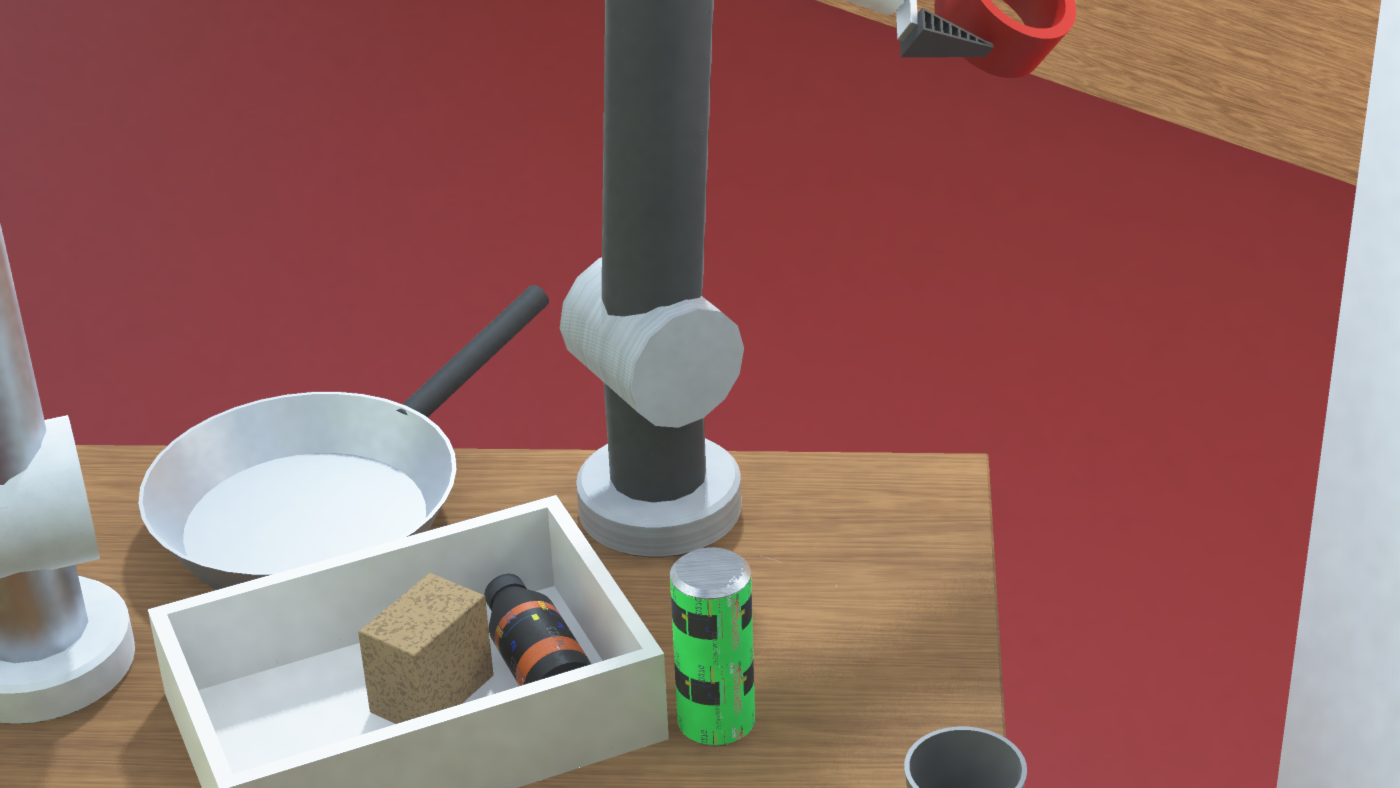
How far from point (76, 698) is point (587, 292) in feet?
1.510

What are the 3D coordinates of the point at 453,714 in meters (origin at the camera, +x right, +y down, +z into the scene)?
(-0.158, 0.206, 1.526)

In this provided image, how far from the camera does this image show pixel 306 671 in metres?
1.680

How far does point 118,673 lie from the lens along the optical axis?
1672 millimetres

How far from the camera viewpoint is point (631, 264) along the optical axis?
1.676 metres

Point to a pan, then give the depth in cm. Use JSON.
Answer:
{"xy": [312, 471], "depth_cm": 188.5}

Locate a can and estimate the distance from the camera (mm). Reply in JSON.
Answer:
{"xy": [713, 646], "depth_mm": 1551}

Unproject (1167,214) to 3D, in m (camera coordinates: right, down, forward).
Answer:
(0.782, -0.300, 3.973)

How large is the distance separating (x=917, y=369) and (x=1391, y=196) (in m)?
1.982

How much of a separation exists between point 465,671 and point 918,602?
0.335 m

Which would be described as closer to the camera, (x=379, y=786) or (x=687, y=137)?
(x=379, y=786)

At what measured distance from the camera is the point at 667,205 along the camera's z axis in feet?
5.414

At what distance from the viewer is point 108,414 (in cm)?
357.2

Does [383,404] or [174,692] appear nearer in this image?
[174,692]

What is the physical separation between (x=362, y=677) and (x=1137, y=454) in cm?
192.9

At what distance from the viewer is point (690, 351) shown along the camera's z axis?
1701 mm

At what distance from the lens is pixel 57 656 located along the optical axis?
1.653 metres

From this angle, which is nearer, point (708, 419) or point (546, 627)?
point (546, 627)

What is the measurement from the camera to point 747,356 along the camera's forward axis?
364.7 cm
